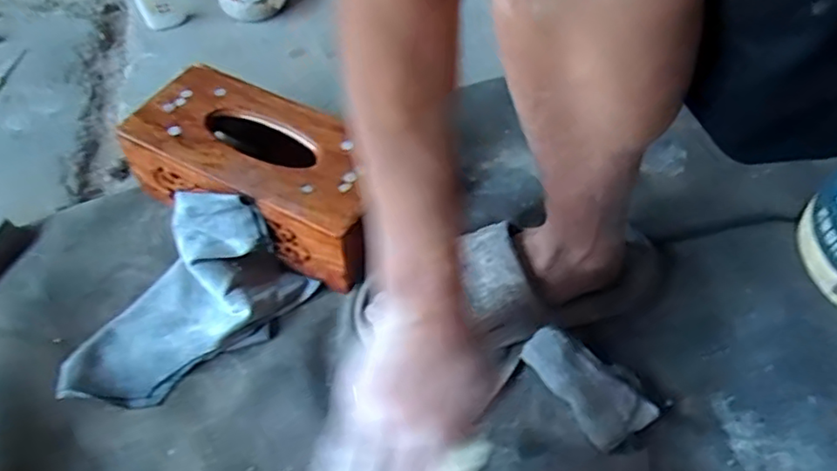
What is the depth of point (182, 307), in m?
0.50
